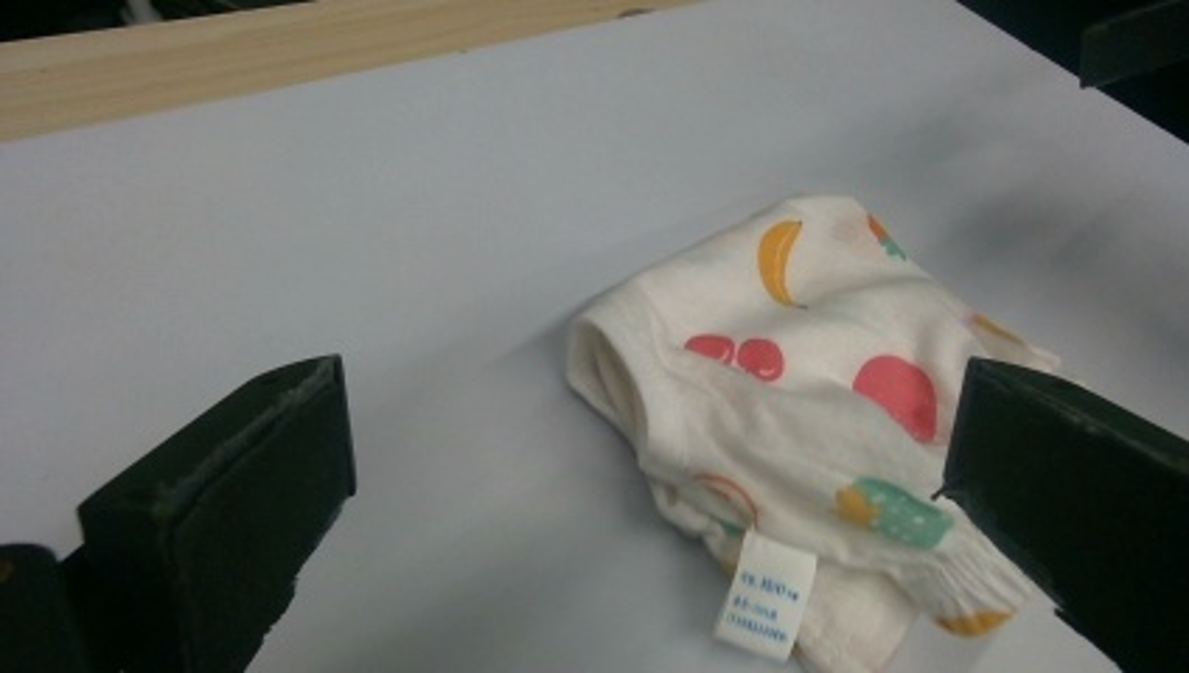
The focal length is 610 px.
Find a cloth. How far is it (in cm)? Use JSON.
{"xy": [769, 357], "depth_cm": 18.6}
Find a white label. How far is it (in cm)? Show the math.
Location: (761, 612)
Endpoints: (732, 585), (802, 607)
Size in pixels = sqrt((802 - 732)^2 + (607 - 585)^2) = 73 px
Real size ≈ 1.9 cm
Distance from the camera = focal length * real size / size in pixels = 610 * 1.9 / 73 = 15.9 cm
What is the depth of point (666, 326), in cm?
18.7
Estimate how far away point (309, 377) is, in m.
0.077
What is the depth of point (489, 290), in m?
0.211
